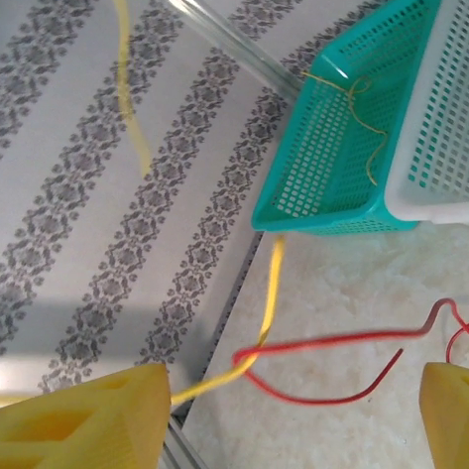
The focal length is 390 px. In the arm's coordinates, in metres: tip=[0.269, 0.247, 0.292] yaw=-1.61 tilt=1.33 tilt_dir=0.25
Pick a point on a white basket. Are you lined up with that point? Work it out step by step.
White basket: pixel (451, 112)
Where the gripper would land, going straight down: right of the picture
Gap right in the picture ≈ 0.020 m (measured parallel to the ground, though from here the point appears left of the landing spot)
Gap up in the picture ≈ 0.339 m
Picture right, in the arm's axes = (cos(yaw), sin(yaw)) = (cos(-1.61), sin(-1.61)) = (-0.039, -0.999)
Picture up, in the arm's axes = (-sin(yaw), cos(yaw)) = (0.999, -0.039)
Move = gap right × picture right + gap up × picture up = 0.020 × (-0.039, -0.999) + 0.339 × (0.999, -0.039) = (0.338, -0.033) m
New position = tip + move = (0.269, 0.247) + (0.338, -0.033) = (0.607, 0.214) m
Distance to move = √(0.338² + (-0.033)²) = 0.340 m
Lined up (within 0.02 m)? 0.340 ≥ 0.02, so no
